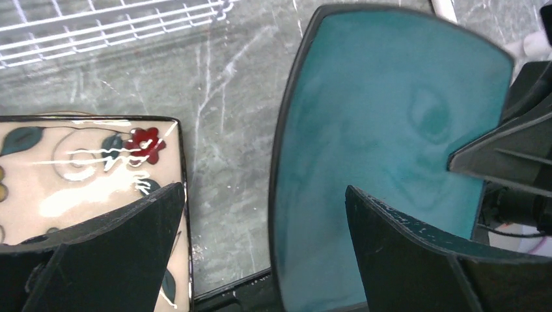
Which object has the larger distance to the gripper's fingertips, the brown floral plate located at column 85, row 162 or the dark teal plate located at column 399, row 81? the brown floral plate
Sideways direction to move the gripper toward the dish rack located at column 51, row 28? left
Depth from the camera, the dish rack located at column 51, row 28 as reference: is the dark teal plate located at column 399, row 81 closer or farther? closer
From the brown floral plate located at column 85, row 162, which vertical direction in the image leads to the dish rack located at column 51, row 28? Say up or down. up
